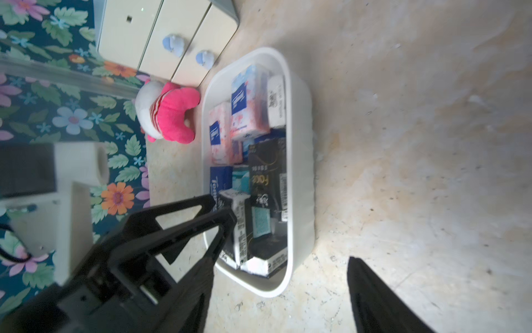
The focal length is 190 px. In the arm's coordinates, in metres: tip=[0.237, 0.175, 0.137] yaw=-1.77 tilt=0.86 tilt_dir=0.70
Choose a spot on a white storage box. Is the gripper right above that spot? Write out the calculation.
White storage box: pixel (266, 57)
Spot straight below the gripper: (359, 219)
Gap right in the picture ≈ -0.071 m
Gap up in the picture ≈ 0.156 m
Picture right, in the arm's axes = (cos(yaw), sin(yaw)) = (cos(-1.77), sin(-1.77)) = (-0.198, -0.980)
Picture up, in the arm's axes = (-sin(yaw), cos(yaw)) = (0.980, -0.198)
Move = gap right * picture right + gap up * picture up = -0.071 * (-0.198, -0.980) + 0.156 * (0.980, -0.198) = (0.167, 0.039) m
Target = tip + move = (0.237, 0.175) + (0.167, 0.039) = (0.404, 0.214) m
Distance to move = sqrt(0.167^2 + 0.039^2) = 0.171 m
Lined up (within 0.02 m)? 0.171 >= 0.02, so no
